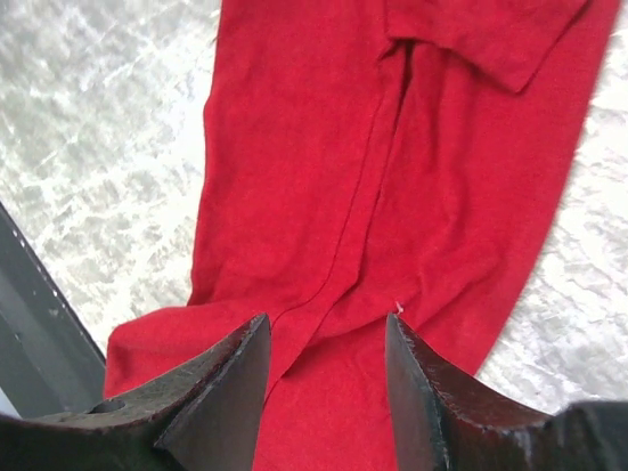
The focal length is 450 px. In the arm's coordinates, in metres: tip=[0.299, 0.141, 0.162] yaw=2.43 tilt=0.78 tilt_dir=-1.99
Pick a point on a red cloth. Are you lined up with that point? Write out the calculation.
Red cloth: at (392, 139)
Spot straight below the gripper: (396, 271)
Error right in the picture ≈ -0.004 m
Error up in the picture ≈ 0.080 m
Picture right, in the arm's axes = (cos(yaw), sin(yaw)) = (cos(2.43), sin(2.43)) = (-0.757, 0.653)
Picture up, in the arm's axes = (-sin(yaw), cos(yaw)) = (-0.653, -0.757)
Move = error right × picture right + error up × picture up = -0.004 × (-0.757, 0.653) + 0.080 × (-0.653, -0.757) = (-0.049, -0.063) m
New position = tip + move = (0.299, 0.141) + (-0.049, -0.063) = (0.250, 0.078) m
Distance to move = √((-0.049)² + (-0.063)²) = 0.080 m
Lined up (within 0.02 m)? 0.080 ≥ 0.02, so no
